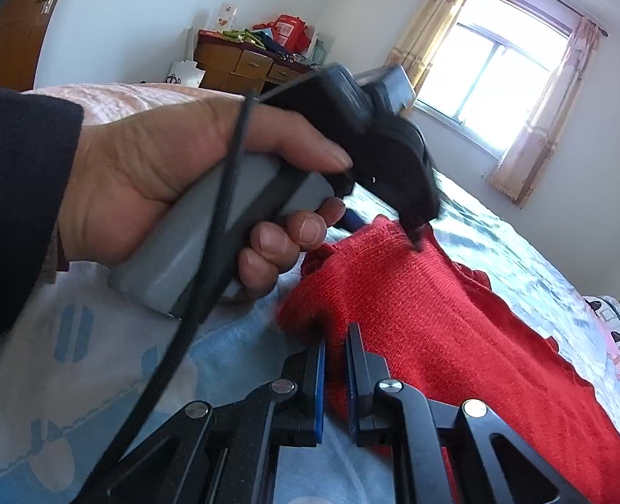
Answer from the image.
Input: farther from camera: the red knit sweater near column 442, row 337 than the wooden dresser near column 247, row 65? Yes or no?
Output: no
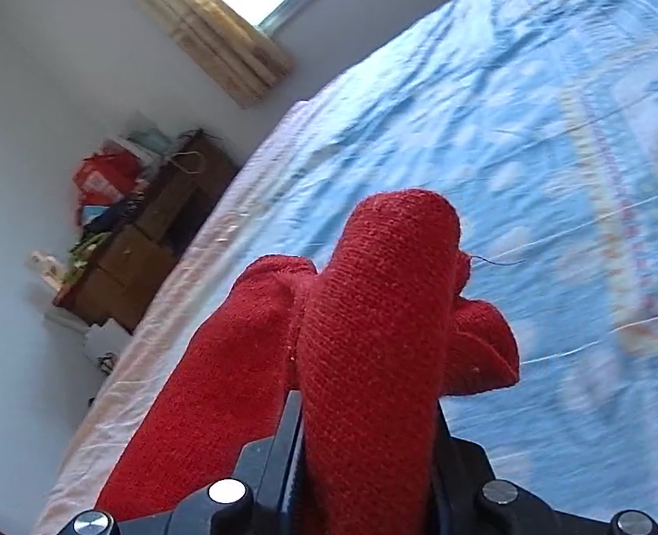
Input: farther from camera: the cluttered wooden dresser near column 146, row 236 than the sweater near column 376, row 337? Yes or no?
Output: yes
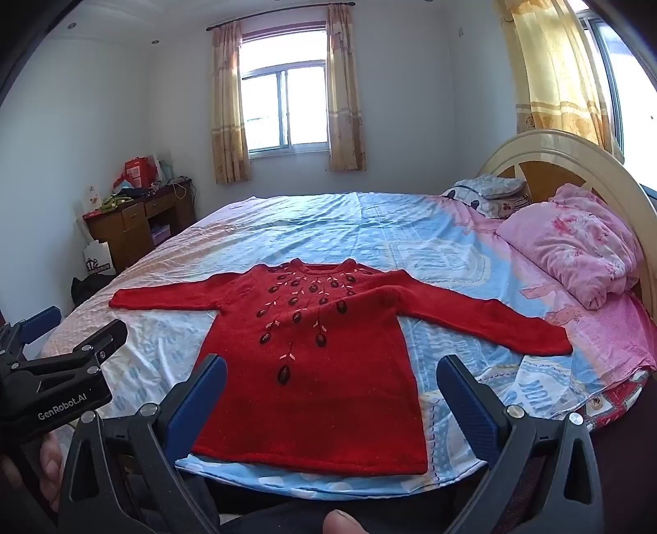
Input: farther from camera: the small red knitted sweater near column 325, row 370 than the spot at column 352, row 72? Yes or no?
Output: no
